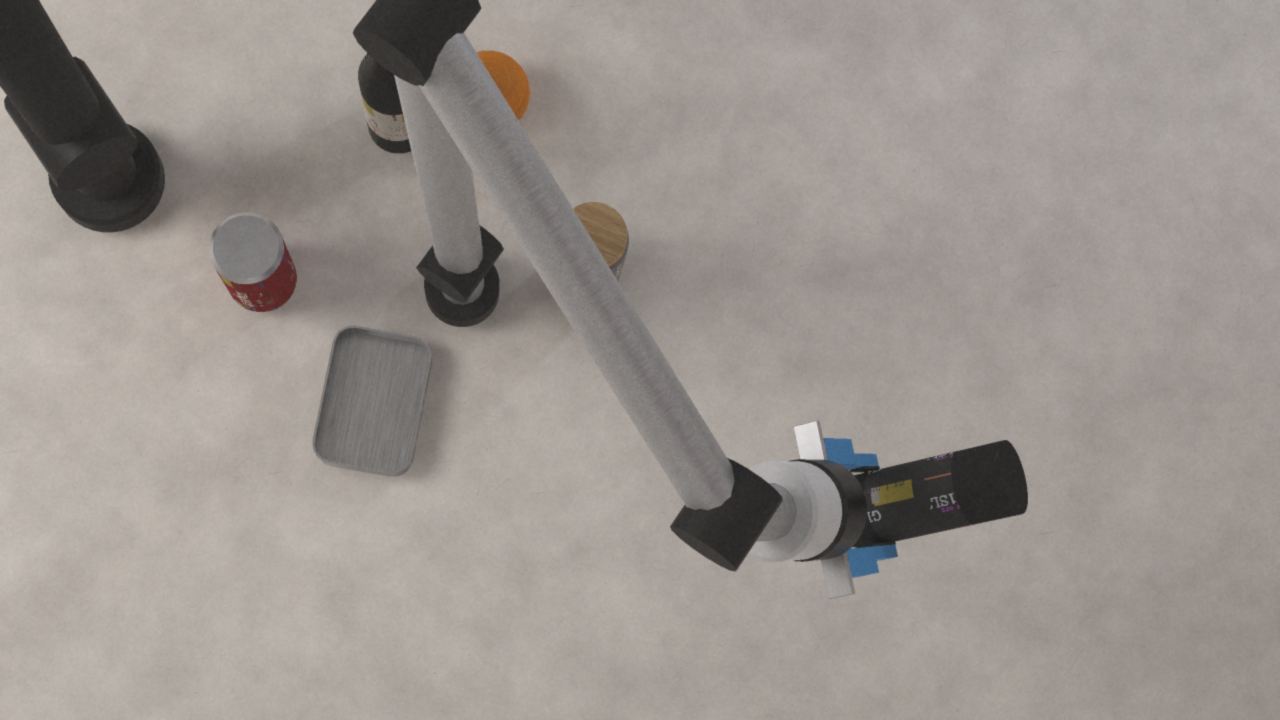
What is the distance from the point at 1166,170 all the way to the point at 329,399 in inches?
33.85

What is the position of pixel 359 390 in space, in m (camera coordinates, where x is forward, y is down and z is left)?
(1.757, 0.029, 0.265)

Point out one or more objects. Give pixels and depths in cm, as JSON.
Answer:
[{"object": "can", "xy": [253, 261], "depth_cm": 165.2}, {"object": "tray", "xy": [372, 401], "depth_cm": 175.6}]

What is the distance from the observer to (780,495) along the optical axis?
126.6 cm

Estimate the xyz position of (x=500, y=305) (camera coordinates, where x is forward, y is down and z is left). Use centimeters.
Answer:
(178.7, -5.2, 13.4)

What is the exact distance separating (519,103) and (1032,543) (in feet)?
2.119

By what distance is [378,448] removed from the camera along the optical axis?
174.8cm

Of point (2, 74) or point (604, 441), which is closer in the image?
point (2, 74)

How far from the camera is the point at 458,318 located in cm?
174.8

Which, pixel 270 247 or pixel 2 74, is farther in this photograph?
pixel 270 247

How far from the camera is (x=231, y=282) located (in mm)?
1656

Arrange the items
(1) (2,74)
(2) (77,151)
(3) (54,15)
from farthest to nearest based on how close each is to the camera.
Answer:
1. (3) (54,15)
2. (2) (77,151)
3. (1) (2,74)

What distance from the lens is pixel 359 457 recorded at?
5.724 feet

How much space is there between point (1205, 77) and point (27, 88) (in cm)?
114.4

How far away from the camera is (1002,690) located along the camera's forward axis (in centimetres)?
175.2

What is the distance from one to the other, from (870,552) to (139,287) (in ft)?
2.484

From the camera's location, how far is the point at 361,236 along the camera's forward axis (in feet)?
5.871

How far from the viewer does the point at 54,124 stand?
1.523 metres
